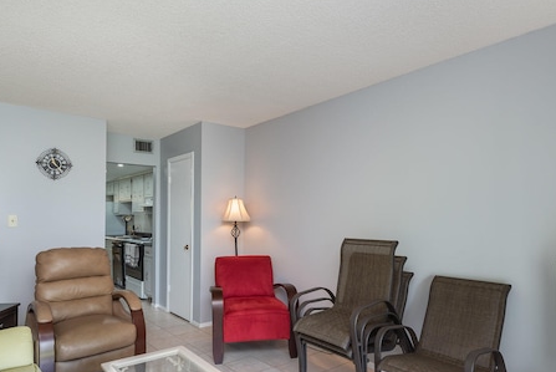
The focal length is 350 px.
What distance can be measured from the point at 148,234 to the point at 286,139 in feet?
12.3

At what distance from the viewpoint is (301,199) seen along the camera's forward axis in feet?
12.2

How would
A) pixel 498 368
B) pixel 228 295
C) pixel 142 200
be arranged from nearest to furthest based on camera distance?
pixel 498 368, pixel 228 295, pixel 142 200

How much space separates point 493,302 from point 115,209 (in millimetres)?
6883

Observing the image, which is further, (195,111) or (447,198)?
(195,111)

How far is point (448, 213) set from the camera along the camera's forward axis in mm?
2634

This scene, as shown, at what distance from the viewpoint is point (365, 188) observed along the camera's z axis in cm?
316

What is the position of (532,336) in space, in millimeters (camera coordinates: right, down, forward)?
(1528, 918, 2185)

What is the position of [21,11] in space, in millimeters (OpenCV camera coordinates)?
(-1416, -954, 1893)

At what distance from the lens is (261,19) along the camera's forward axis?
2.07 m

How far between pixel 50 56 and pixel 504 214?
324 centimetres

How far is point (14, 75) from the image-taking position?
8.76 feet

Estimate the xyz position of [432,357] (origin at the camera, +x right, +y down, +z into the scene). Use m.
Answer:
(0.97, 1.10, 2.24)

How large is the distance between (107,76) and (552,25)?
9.89 ft

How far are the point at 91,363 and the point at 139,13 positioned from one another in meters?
2.33

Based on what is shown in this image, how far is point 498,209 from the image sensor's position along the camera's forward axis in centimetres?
240

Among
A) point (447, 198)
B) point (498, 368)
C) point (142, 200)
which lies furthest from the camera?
point (142, 200)

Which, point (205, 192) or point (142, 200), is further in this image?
point (142, 200)

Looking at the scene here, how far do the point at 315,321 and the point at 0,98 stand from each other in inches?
138

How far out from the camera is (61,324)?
2511 millimetres

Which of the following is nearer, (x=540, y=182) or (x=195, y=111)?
(x=540, y=182)

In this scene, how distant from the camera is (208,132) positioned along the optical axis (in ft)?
13.6

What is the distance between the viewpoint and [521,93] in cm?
238
